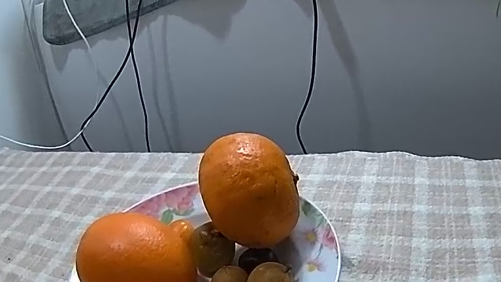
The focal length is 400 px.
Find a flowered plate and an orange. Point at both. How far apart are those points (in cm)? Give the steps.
Flowered plate: pixel (307, 251), depth ≈ 25.1 cm
Orange: pixel (246, 180), depth ≈ 22.0 cm
Gap in the image plane ≈ 5.5 cm
Depth gap = 25.1 - 22.0 = 3.1 cm
Distance = √(gap in the image plane² + depth gap²) = √(5.5² + 3.1²) = 6.3 cm
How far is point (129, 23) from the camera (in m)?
0.49
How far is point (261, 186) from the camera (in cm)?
22.1
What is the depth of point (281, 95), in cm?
53.0
